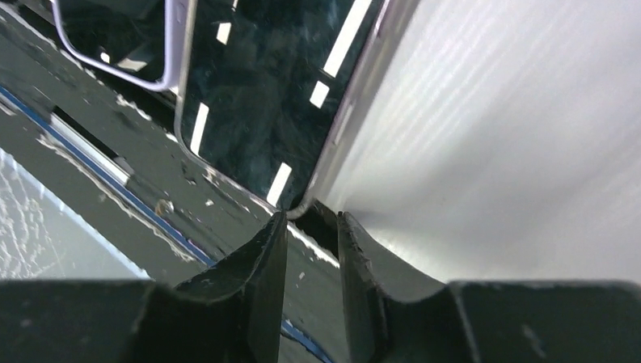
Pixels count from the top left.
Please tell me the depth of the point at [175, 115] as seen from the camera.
16.3 cm
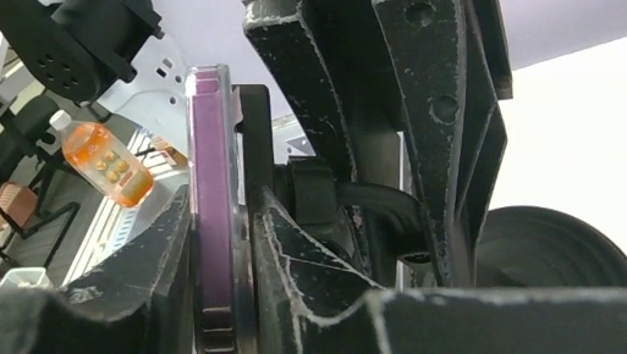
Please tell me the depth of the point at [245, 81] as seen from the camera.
79.5 cm
